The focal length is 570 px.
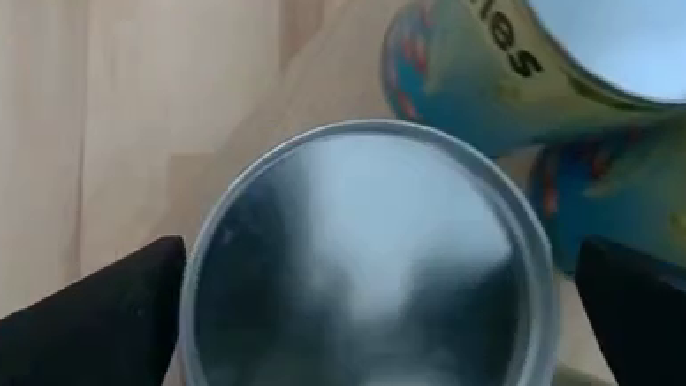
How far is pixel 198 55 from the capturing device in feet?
1.116

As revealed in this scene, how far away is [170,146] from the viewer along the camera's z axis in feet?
1.095

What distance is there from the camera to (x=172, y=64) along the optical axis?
0.337m

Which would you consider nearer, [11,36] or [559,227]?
[559,227]

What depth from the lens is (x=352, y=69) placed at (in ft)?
0.675

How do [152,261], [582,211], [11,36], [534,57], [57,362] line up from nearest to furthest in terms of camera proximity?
[57,362], [152,261], [534,57], [582,211], [11,36]

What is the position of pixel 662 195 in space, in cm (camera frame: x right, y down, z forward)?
(8.2, 0.1, 14.8)

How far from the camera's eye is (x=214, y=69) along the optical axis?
1.120ft

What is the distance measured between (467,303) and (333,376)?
0.028m

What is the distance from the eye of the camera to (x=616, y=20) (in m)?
0.116

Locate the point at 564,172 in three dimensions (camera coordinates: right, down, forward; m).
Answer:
(0.075, -0.007, 0.194)

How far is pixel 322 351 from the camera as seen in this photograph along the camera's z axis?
103 mm

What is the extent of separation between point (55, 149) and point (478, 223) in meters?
0.284

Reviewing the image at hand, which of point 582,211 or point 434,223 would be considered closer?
point 434,223

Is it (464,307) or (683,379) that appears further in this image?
(464,307)

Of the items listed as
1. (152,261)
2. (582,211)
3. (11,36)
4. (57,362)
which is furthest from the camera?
(11,36)

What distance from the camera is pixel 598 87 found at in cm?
11.7

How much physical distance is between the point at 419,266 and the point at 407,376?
20 millimetres

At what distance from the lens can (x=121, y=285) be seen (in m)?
0.084

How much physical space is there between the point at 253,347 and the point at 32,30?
300 millimetres

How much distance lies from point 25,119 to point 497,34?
28.7 cm

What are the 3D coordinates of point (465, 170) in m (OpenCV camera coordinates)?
(0.024, -0.004, 0.111)

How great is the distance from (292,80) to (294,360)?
0.399 feet
